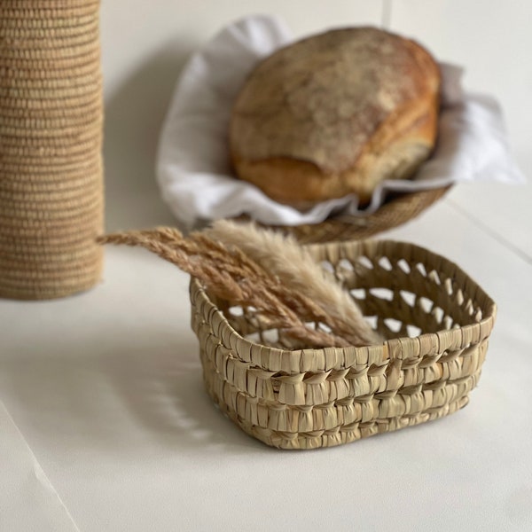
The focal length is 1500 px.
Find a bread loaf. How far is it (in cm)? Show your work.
Location: (336, 116)
Edges: (231, 157), (439, 75)
Span in pixels = √((439 - 231)² + (157 - 75)²) = 224 px
Physical span ≈ 21.5 cm
Distance from the camera = focal length · physical span / span in pixels = 1500 · 21.5 / 224 = 144.0 cm
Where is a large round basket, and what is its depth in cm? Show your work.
Location: (367, 223)
Edges: (273, 227), (449, 188)
Span in pixels = √((449 - 273)² + (227 - 188)²) = 180 px
Physical span ≈ 17.3 cm
Distance from the camera = focal length · physical span / span in pixels = 1500 · 17.3 / 180 = 144.2 cm
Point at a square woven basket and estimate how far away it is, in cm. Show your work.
Location: (350, 376)
Edges: (207, 389), (494, 315)
Span in pixels = √((494 - 207)² + (389 - 315)²) = 296 px
Physical span ≈ 23.0 cm
Distance from the camera = focal length · physical span / span in pixels = 1500 · 23.0 / 296 = 116.6 cm
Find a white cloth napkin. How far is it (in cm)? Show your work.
Location: (231, 196)
Edges: (162, 129), (508, 151)
Span in pixels = √((508 - 162)² + (151 - 129)²) = 347 px
Physical span ≈ 35.0 cm
Distance from the camera = focal length · physical span / span in pixels = 1500 · 35.0 / 347 = 151.3 cm
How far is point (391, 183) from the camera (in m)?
1.44
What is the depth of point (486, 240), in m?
1.52
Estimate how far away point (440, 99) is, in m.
1.55
